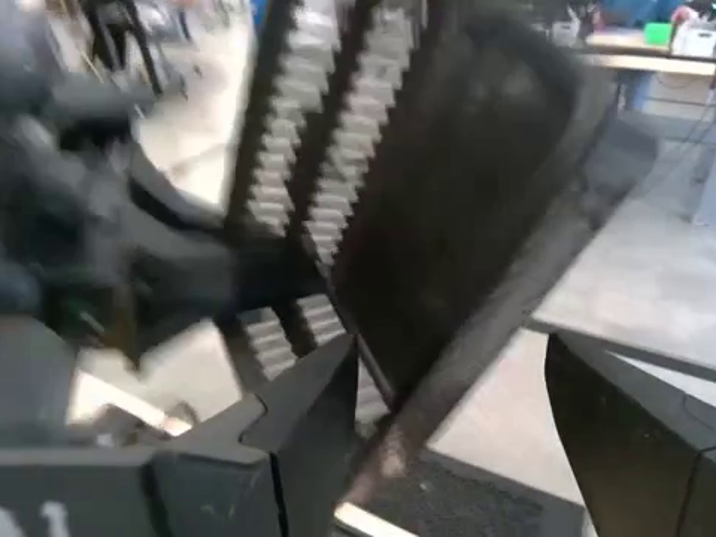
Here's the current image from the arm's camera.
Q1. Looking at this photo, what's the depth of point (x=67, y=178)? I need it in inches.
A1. 6.3 inches

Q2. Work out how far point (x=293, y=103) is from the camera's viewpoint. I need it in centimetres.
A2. 16.2 centimetres

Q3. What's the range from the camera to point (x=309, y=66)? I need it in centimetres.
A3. 15.4 centimetres

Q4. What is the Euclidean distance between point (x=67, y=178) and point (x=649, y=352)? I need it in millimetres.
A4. 2051 millimetres

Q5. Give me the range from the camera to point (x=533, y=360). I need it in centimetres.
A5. 178.6 centimetres

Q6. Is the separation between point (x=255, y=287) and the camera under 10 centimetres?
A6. No

